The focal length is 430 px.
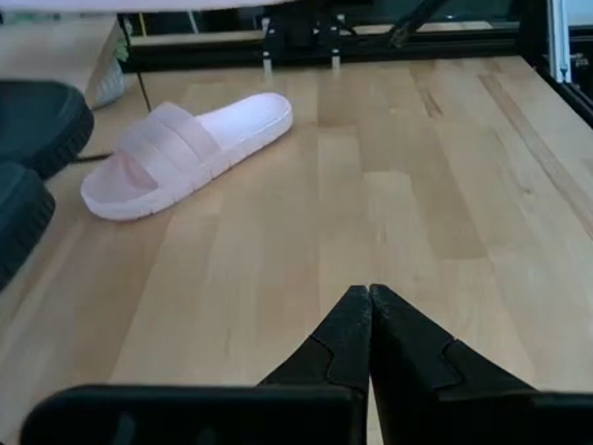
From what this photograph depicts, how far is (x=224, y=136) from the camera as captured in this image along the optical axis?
46.1 centimetres

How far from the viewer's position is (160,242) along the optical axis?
0.389 m

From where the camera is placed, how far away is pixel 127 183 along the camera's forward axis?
42.1cm

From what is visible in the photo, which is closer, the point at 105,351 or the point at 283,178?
the point at 105,351

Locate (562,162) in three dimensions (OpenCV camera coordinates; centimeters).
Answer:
(28.3, -6.4, 43.0)

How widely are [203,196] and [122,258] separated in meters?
0.100

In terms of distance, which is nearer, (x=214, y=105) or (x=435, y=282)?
(x=435, y=282)

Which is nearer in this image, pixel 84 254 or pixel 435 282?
pixel 435 282

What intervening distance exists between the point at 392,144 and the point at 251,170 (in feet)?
0.531

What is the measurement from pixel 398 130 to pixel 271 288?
0.277 m

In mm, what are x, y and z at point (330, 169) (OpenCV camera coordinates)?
(37, -57, 455)

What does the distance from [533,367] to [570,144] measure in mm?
307

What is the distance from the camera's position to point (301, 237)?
377 millimetres

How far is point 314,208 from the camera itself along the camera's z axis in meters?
0.406

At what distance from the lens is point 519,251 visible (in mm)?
340

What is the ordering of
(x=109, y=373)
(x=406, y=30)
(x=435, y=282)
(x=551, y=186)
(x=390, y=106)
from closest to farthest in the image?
(x=109, y=373), (x=435, y=282), (x=551, y=186), (x=390, y=106), (x=406, y=30)

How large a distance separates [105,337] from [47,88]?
0.582 ft

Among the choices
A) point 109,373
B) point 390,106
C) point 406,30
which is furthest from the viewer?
point 406,30

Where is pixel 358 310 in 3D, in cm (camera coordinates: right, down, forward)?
(1.3, 1.8, 8.5)

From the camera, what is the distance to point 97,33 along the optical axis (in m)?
0.379

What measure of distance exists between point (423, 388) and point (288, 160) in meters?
0.428

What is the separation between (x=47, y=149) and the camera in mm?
183

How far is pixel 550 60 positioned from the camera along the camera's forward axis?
59.1 cm
